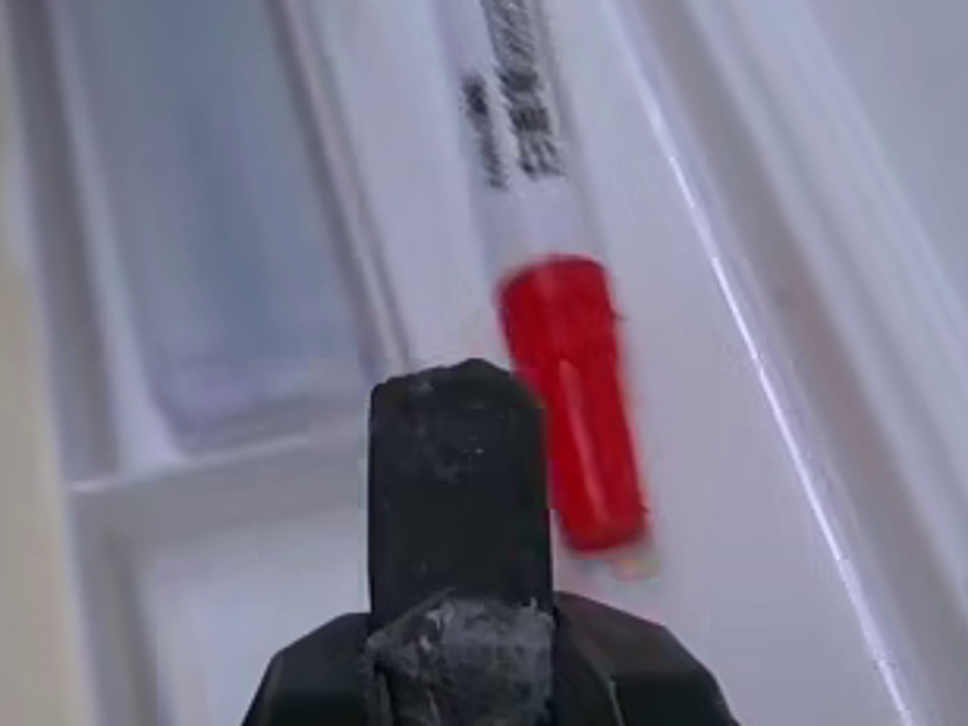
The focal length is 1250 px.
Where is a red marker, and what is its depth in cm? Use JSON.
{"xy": [557, 312], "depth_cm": 14.2}
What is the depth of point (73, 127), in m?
0.166
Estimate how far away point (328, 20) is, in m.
0.172
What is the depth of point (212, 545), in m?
0.142
